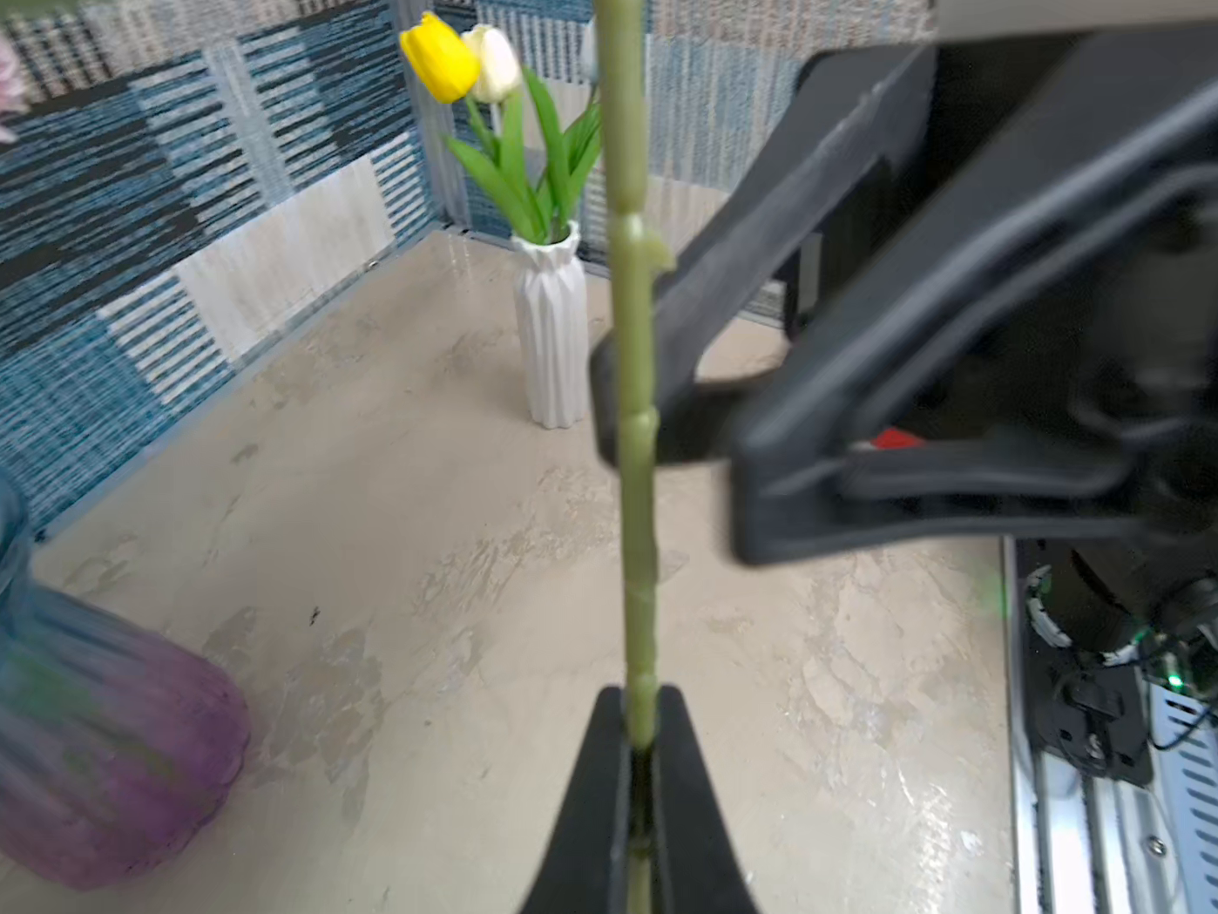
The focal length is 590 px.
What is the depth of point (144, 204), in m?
0.499
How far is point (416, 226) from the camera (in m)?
0.802
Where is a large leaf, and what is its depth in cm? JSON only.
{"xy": [475, 161], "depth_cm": 38.3}
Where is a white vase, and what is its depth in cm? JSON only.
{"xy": [550, 292], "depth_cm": 45.2}
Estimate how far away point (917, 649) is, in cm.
42.8
